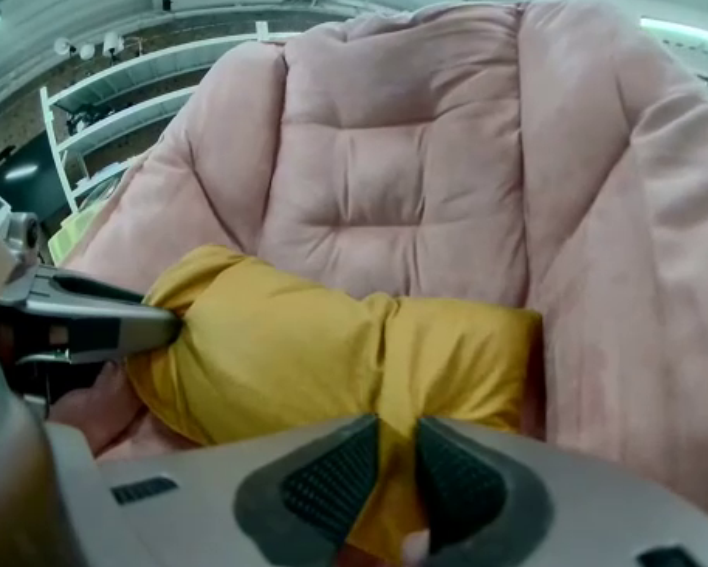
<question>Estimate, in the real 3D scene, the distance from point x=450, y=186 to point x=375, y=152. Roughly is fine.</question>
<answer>Estimated: 11cm.</answer>
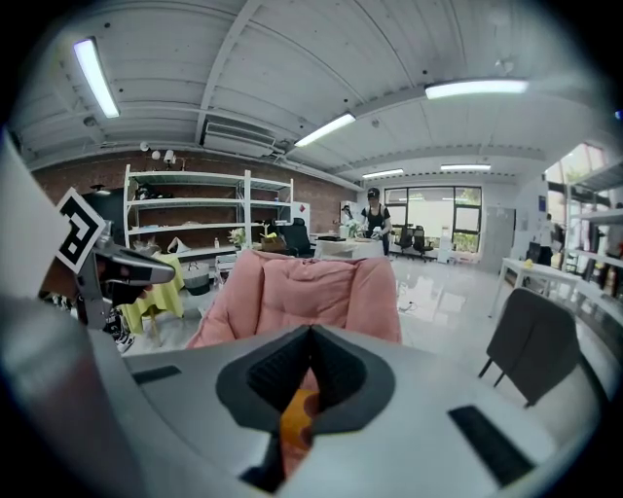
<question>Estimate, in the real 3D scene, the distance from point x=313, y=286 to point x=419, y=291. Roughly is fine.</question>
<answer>Estimated: 247cm.</answer>
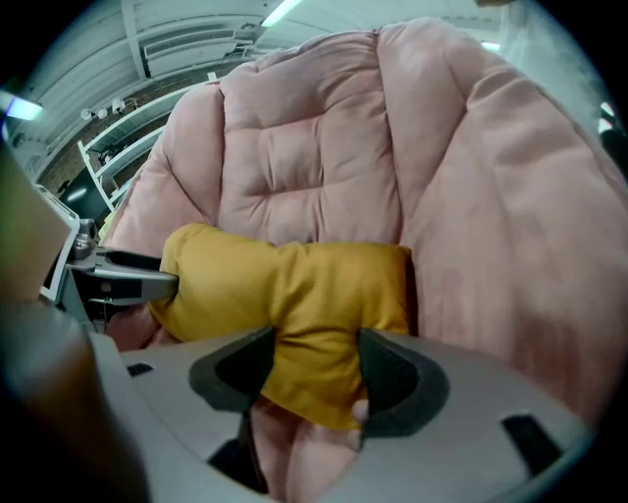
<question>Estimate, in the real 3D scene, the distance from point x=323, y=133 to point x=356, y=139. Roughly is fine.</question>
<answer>Estimated: 6cm.</answer>
